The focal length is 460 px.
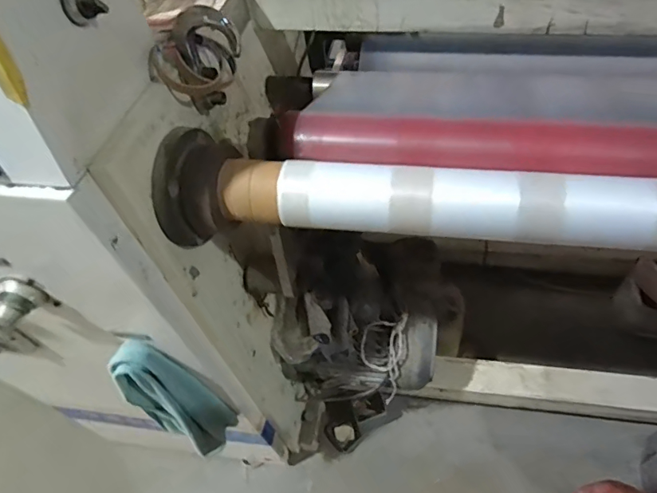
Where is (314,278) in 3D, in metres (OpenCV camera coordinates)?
(-0.029, 0.073, 1.034)

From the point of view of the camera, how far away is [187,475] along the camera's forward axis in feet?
4.505

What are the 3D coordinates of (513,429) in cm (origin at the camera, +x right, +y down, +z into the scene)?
(59.1, 58.6, 141.4)

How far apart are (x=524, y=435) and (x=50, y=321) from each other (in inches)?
52.38

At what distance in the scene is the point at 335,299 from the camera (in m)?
1.060

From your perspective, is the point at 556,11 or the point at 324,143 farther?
the point at 556,11

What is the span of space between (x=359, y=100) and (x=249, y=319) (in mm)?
459

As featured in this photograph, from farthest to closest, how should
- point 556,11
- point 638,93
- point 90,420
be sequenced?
point 90,420
point 638,93
point 556,11

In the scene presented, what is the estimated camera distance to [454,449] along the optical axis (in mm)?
1363

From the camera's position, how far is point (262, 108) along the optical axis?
2.898 ft

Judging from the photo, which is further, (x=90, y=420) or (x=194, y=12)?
(x=90, y=420)

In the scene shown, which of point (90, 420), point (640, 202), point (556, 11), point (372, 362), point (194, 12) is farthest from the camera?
point (90, 420)

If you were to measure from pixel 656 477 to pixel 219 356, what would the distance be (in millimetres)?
1203

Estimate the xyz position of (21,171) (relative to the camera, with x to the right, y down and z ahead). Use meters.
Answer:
(-0.301, -0.074, 0.478)

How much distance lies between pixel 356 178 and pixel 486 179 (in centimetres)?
15.7

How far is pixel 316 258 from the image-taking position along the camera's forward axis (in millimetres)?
1049

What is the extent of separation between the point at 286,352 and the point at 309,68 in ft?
2.325

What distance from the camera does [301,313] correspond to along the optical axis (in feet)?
3.336

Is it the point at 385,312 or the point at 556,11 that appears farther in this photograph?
the point at 385,312

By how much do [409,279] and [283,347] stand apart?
598 millimetres

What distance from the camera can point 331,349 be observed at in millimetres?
1039

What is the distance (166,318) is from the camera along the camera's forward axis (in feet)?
2.177

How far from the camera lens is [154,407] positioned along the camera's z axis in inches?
33.48
